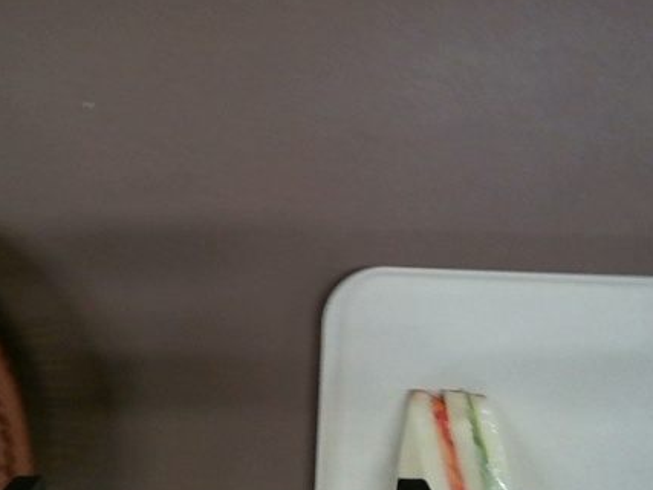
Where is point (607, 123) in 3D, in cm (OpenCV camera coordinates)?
(14.9, -6.4, 33.7)

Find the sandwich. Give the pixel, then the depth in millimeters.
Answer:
(461, 457), 345 millimeters

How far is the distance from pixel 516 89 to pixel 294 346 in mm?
187

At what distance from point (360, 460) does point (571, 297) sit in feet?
0.511

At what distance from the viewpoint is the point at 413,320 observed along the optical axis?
348mm

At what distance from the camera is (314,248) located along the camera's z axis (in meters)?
0.344

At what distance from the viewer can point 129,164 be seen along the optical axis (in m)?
0.335

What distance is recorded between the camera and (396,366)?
0.351 meters

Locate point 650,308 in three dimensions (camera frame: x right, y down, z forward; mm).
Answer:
(182, 37, 350)

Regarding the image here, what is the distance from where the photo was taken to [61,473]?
0.363 meters

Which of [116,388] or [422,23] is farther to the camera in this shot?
[116,388]

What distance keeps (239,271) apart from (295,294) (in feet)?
0.118

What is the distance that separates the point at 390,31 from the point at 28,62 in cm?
20.0

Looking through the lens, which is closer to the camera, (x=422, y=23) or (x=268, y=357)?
(x=422, y=23)

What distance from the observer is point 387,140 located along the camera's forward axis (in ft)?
1.102

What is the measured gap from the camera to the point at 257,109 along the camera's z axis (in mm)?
332

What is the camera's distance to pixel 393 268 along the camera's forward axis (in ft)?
1.123

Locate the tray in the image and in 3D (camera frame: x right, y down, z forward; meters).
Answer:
(633, 362), at (0.177, 0.068, 0.355)
